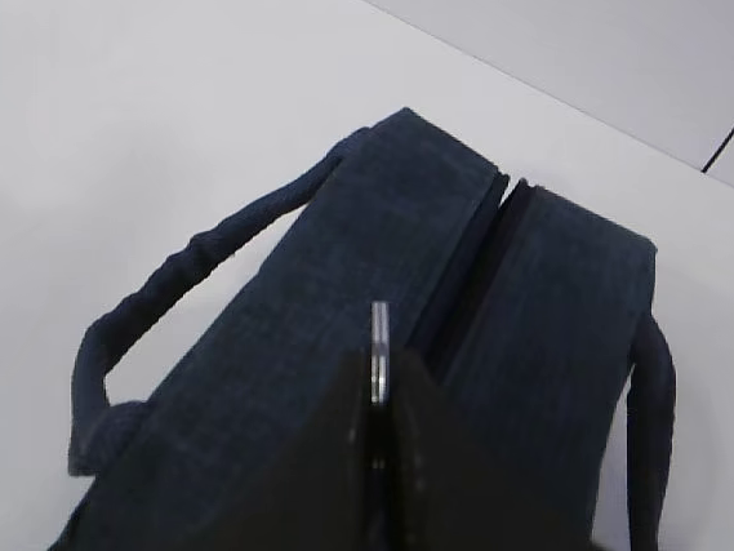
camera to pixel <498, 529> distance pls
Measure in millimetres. 66
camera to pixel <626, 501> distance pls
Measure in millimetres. 349
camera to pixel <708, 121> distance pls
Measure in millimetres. 455
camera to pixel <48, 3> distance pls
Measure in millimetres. 536
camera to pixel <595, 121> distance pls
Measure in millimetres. 508
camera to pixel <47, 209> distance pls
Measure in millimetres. 418
